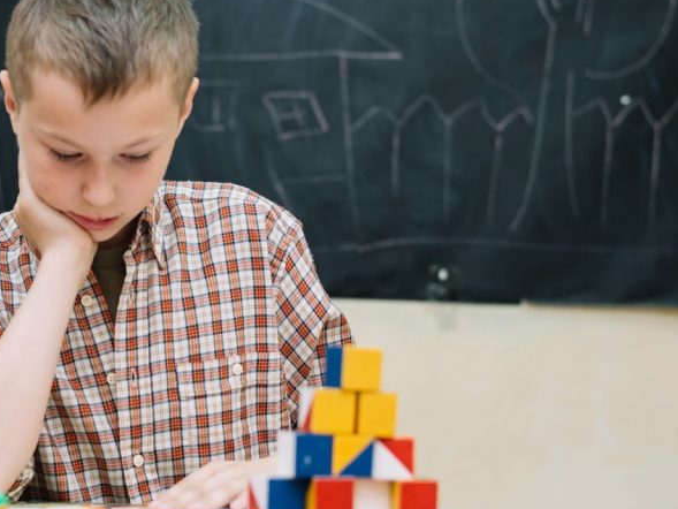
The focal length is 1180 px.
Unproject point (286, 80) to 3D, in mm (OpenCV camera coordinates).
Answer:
(-111, -364, 2455)

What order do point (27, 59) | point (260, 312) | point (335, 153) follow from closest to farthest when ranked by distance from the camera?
point (27, 59)
point (260, 312)
point (335, 153)

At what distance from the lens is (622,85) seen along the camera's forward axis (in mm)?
2532

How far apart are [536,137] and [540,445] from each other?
0.64 meters

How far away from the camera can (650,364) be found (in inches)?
99.3

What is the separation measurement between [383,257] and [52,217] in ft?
3.90

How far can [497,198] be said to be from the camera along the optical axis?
8.13ft

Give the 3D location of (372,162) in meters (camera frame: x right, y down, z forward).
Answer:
(0.07, -0.19, 2.46)

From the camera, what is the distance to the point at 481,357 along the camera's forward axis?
2.47 metres

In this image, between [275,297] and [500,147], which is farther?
[500,147]

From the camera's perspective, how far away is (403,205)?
2.46 metres

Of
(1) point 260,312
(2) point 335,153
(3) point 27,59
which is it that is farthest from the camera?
(2) point 335,153

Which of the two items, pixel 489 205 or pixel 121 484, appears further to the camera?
pixel 489 205

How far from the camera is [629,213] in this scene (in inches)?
99.1

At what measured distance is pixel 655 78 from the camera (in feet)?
8.36

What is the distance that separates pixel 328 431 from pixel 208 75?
5.49 ft

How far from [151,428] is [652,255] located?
1.43m

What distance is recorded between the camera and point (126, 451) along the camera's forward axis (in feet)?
4.56

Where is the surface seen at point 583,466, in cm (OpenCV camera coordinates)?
(51, 44, 249)

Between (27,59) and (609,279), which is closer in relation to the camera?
(27,59)

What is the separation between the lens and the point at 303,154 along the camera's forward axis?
244 cm

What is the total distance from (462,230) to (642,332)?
44cm

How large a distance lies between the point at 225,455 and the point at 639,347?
4.33 feet
